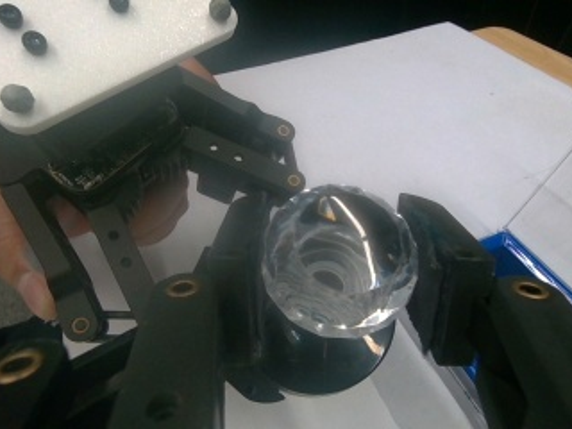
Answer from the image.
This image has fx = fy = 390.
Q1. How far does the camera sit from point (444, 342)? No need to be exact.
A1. 8 cm

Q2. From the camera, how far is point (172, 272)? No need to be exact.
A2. 26 cm

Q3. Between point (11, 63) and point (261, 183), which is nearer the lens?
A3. Point (11, 63)

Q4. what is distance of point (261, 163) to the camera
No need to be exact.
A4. 15 cm

